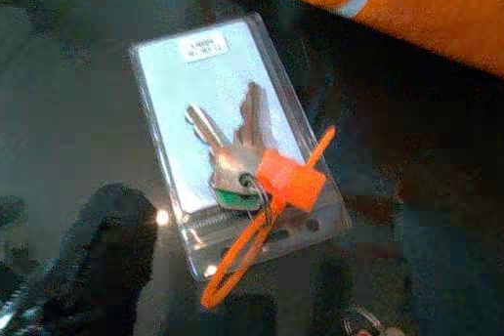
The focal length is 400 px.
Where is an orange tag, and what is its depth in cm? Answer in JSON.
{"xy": [296, 184], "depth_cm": 14.5}
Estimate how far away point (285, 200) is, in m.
0.14
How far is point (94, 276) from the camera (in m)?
0.07
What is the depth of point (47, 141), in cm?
17.4
